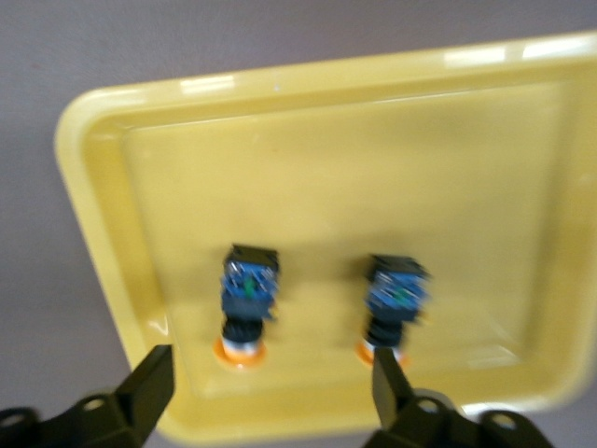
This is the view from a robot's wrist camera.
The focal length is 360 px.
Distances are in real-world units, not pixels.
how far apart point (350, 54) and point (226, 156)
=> 9.6 centimeters
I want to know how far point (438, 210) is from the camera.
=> 24.6 centimeters
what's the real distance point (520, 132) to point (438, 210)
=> 6.9 centimeters
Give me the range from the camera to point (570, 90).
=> 21.9 centimeters
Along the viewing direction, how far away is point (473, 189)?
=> 24.1 centimeters
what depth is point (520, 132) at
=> 22.8 centimeters
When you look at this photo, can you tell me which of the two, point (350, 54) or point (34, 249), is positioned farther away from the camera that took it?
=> point (34, 249)
